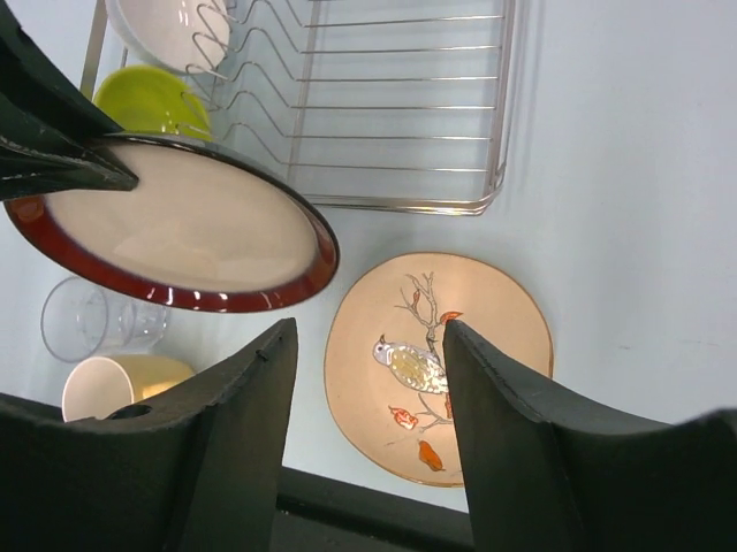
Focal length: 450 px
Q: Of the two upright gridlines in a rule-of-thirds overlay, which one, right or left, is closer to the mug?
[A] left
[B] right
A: A
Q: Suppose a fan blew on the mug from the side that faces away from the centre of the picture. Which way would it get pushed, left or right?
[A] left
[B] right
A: B
